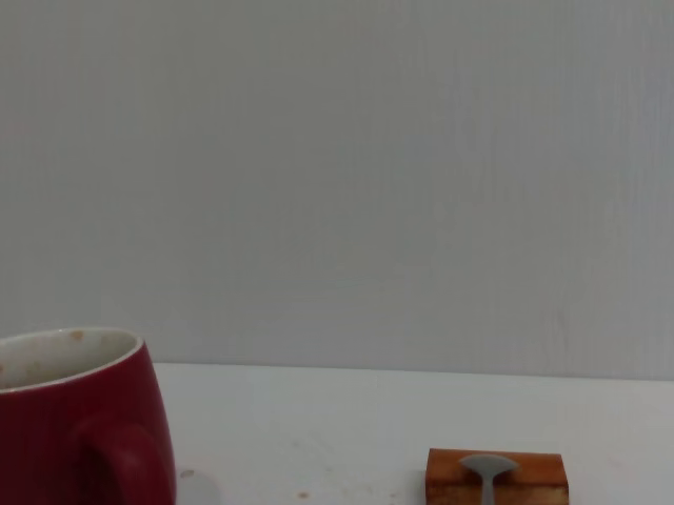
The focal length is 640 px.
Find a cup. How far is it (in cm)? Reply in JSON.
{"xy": [85, 439], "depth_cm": 22.0}
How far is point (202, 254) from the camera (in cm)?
47.4
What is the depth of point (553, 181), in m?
0.41
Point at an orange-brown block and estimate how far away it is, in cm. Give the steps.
Position in the image: (537, 483)
Opposite edges: (425, 477), (566, 477)
Span in pixels = 566 - 425 = 141 px
Actual span ≈ 6.1 cm
Depth = focal length · actual span / span in pixels = 640 · 6.1 / 141 = 27.7 cm
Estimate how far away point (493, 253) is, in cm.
42.7
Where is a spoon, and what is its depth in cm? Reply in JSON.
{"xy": [488, 465], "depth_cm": 28.7}
